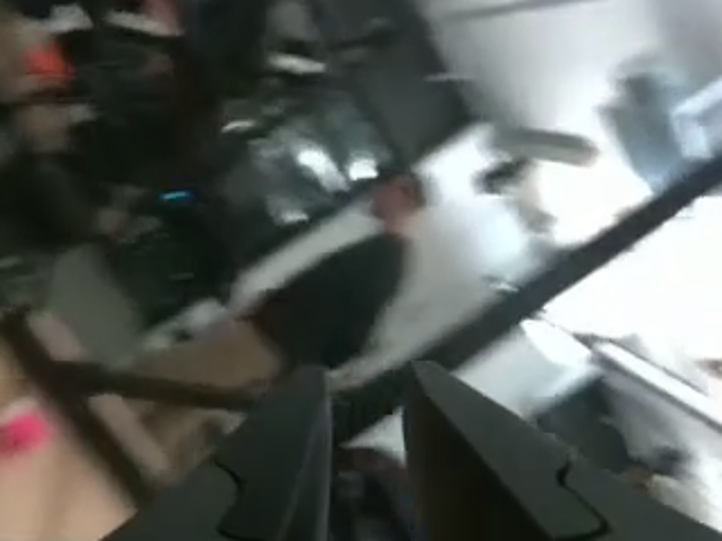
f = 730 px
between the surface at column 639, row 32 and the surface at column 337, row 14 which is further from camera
the surface at column 337, row 14
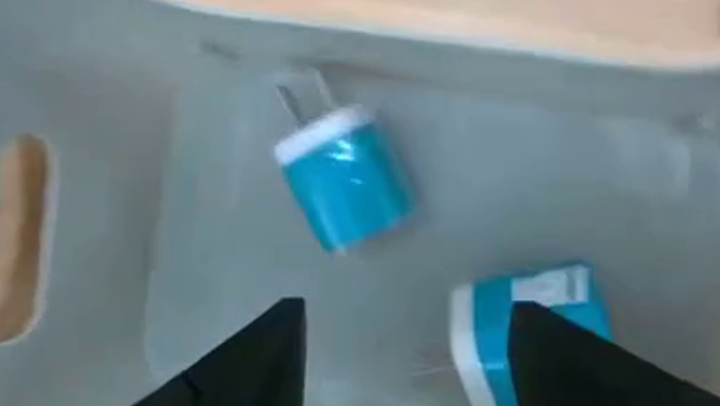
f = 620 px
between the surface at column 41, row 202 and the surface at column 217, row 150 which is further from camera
the surface at column 217, row 150
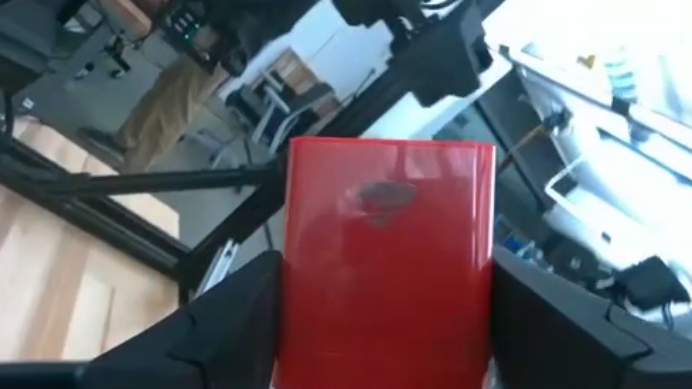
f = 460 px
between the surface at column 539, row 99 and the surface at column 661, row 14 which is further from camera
the surface at column 539, row 99
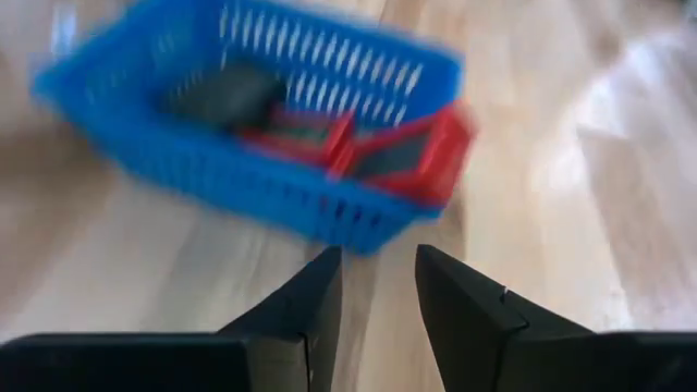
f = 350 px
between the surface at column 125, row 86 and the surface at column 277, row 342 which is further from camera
the surface at column 125, row 86
